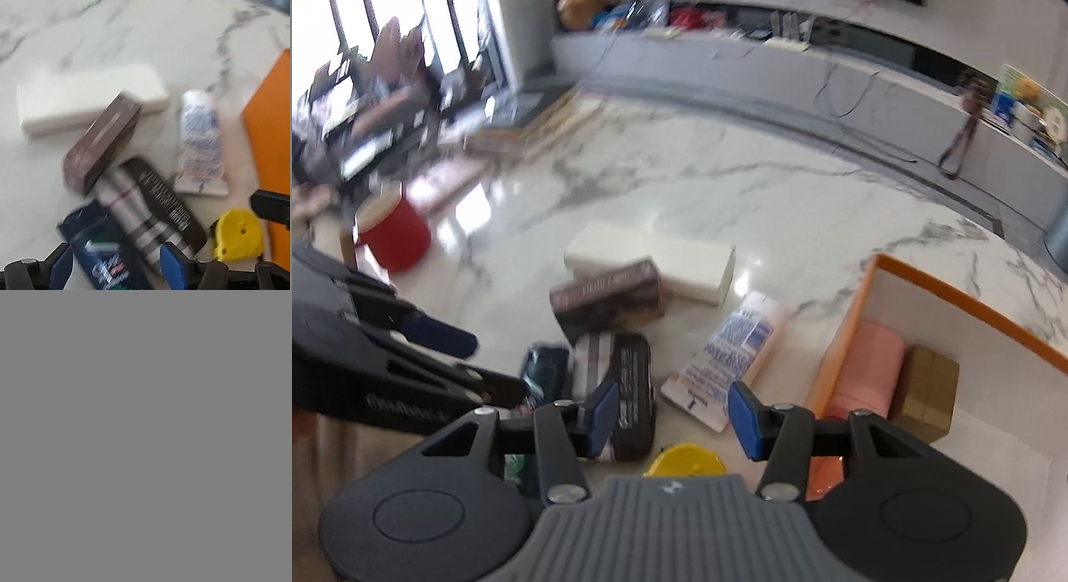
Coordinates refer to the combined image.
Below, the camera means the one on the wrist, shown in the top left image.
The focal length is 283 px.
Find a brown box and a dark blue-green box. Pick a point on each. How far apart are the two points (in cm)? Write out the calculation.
Brown box: at (102, 141), depth ≈ 22.8 cm
Dark blue-green box: at (115, 281), depth ≈ 21.4 cm
Offset across the image ≈ 11.2 cm
Depth offset = 22.8 - 21.4 = 1.4 cm
Straight-line distance = sqrt(offset across the image^2 + depth offset^2) = sqrt(11.2^2 + 1.4^2) = 11.3 cm
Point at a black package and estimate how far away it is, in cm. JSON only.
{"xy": [145, 209], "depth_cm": 24.6}
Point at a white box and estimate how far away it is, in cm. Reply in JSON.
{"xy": [88, 104], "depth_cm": 27.5}
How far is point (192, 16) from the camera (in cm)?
41.3
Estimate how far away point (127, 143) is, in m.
0.288
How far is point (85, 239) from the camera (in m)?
0.224
